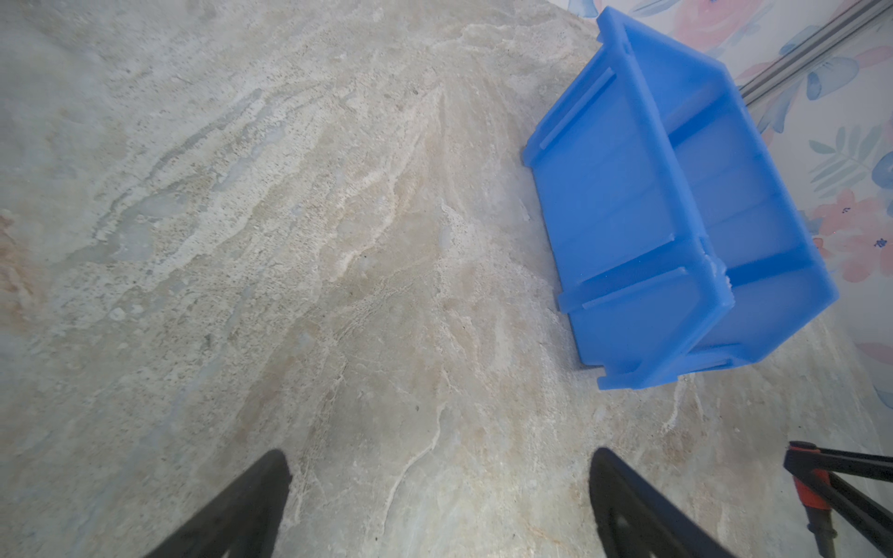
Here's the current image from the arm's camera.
1. wrist camera vertical offset from the gripper's centerline to the blue bin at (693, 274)
(Unit: cm) Format: JSON Use signs: + is up.
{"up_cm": 1.8}
